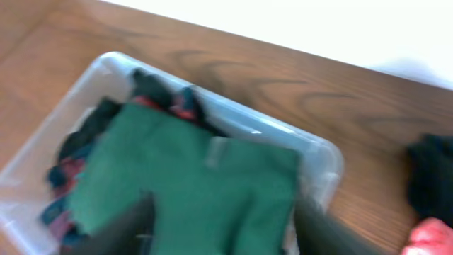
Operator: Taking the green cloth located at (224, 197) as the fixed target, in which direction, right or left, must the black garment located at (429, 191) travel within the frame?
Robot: Left
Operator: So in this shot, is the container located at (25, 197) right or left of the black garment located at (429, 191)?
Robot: Left
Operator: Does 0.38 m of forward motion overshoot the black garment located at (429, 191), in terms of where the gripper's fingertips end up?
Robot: Yes
